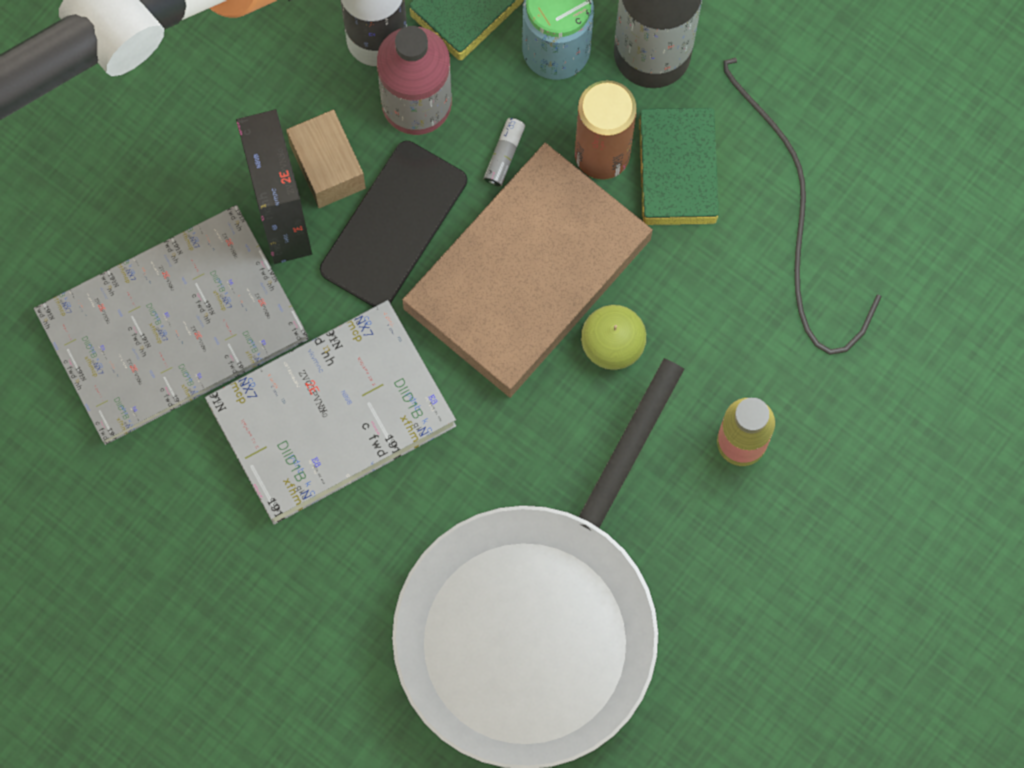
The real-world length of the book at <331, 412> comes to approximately nineteen centimetres.
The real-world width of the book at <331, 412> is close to fourteen centimetres.
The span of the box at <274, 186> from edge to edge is four centimetres.
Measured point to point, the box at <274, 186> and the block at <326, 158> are fifteen centimetres apart.
